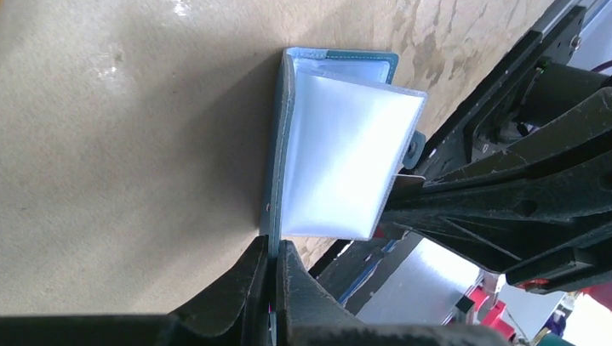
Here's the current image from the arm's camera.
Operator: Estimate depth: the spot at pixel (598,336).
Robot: 89.2 inches.
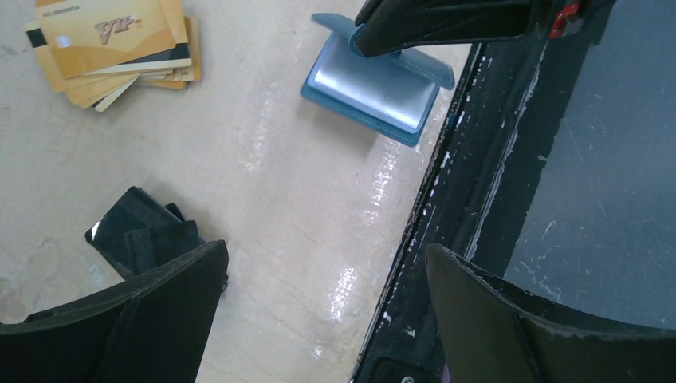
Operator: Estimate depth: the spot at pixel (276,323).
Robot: 12.6 inches.
